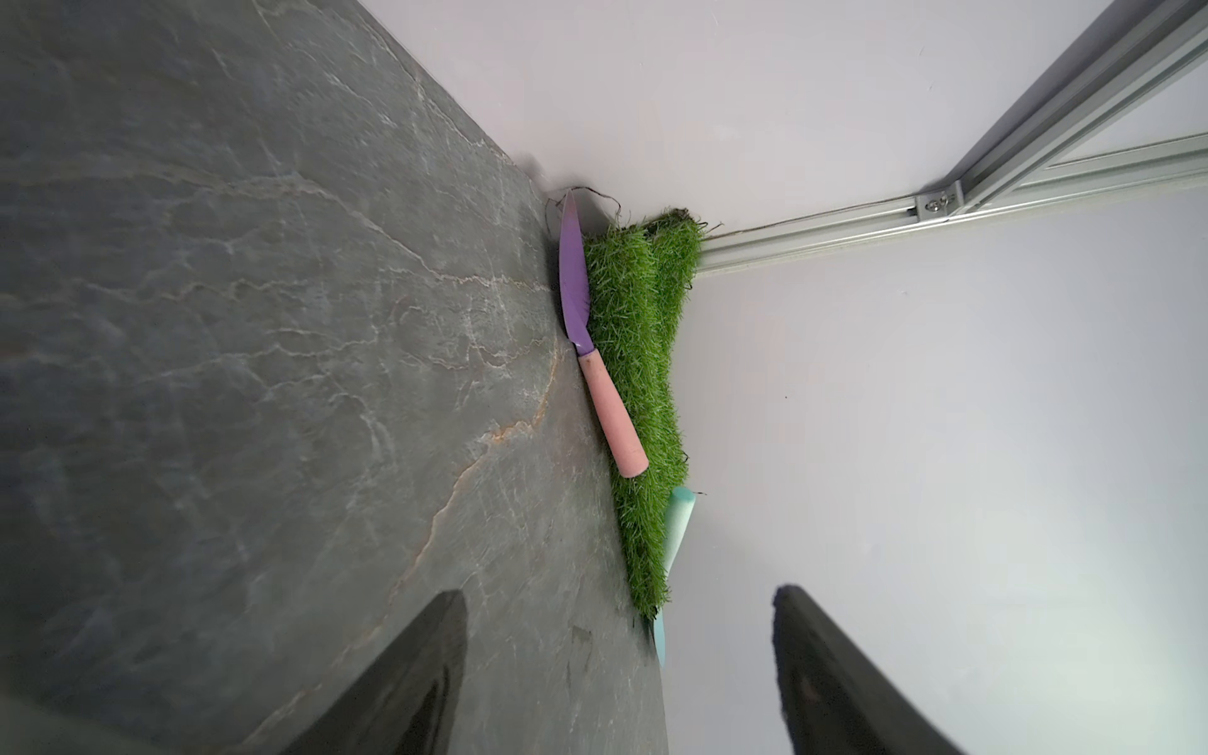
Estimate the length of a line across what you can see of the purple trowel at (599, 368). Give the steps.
Actual size ≈ 18.8 cm
Edges: (560, 229), (630, 477)
Size in the image = √((630 − 560)² + (477 − 229)²) = 258 px
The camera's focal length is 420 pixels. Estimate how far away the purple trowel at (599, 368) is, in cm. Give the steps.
Distance = focal length × actual size ÷ size in the image = 420 × 18.8 ÷ 258 = 30.6 cm
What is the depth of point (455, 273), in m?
0.190
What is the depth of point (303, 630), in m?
0.107
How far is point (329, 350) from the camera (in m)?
0.123
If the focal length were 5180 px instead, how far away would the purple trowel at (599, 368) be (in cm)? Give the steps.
Distance = focal length × actual size ÷ size in the image = 5180 × 18.8 ÷ 258 = 377.5 cm
